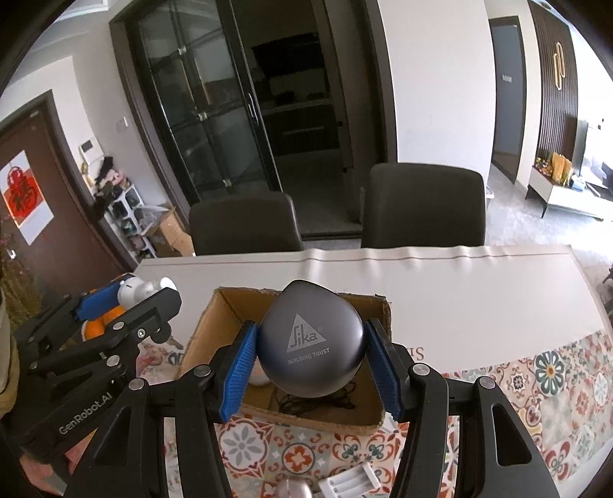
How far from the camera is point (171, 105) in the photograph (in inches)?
42.75

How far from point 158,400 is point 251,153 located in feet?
4.93

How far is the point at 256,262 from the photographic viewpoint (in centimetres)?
57.6

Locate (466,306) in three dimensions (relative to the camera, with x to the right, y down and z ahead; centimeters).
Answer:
(29.8, 8.2, 37.6)

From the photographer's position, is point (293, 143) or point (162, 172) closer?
point (162, 172)

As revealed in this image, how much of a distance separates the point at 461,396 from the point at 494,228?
6.806 feet

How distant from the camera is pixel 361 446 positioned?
0.26 metres

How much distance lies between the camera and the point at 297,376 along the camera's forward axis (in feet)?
0.32

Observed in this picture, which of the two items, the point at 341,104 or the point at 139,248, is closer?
the point at 341,104

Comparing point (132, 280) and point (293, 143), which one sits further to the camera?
point (293, 143)

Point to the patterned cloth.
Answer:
(556, 383)

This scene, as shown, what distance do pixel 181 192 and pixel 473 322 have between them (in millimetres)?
1870

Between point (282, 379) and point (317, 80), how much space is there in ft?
10.95

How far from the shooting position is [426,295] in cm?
41.6

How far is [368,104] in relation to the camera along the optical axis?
1110mm

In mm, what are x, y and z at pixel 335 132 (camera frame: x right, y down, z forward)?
(330, -1712, 2726)

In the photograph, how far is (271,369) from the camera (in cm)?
10.1

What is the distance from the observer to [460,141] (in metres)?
0.96
